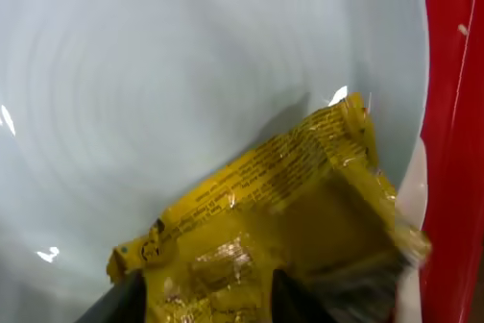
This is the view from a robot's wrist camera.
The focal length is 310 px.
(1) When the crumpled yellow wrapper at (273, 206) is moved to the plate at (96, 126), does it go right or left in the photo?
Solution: left
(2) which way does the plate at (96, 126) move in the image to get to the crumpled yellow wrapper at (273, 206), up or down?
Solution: down
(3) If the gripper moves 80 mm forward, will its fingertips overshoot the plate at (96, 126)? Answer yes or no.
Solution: yes
